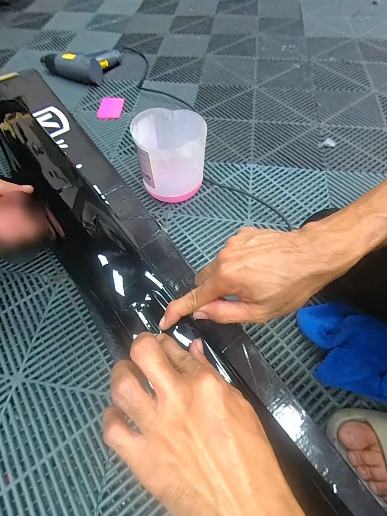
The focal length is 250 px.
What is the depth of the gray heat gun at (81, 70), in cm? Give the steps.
Endpoints: (41, 62), (121, 57)
Physical span ≈ 30.2 cm
Apparent span = √((121 − 41)² + (62 − 57)²) = 80 px
Depth = focal length × physical span ÷ apparent span = 250 × 30.2 ÷ 80 = 94.4 cm
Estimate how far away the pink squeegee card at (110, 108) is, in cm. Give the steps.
Endpoints: (98, 108), (123, 108)
Physical span ≈ 8.2 cm
Apparent span = 123 − 98 = 25 px
Depth = focal length × physical span ÷ apparent span = 250 × 8.2 ÷ 25 = 82.0 cm
